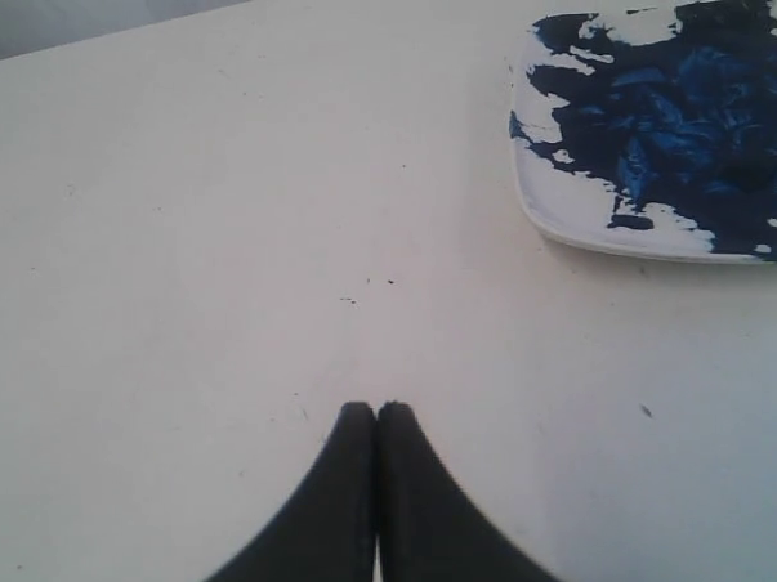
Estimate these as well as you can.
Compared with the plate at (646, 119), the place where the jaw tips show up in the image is lower.
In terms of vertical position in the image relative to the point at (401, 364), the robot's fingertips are further down.
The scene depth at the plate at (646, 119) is 36.3 centimetres.
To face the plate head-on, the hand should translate 15.6 centimetres right and 3.0 centimetres up.
